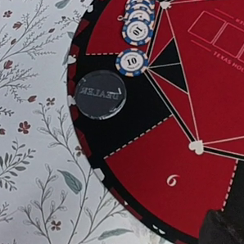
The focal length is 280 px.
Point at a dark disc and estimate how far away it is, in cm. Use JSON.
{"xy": [100, 94], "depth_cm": 31.9}
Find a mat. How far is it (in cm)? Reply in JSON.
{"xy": [169, 173], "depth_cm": 26.5}
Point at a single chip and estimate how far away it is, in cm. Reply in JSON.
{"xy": [132, 62], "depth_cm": 33.5}
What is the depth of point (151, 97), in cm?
31.0
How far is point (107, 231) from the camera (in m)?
0.253
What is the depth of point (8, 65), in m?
0.390
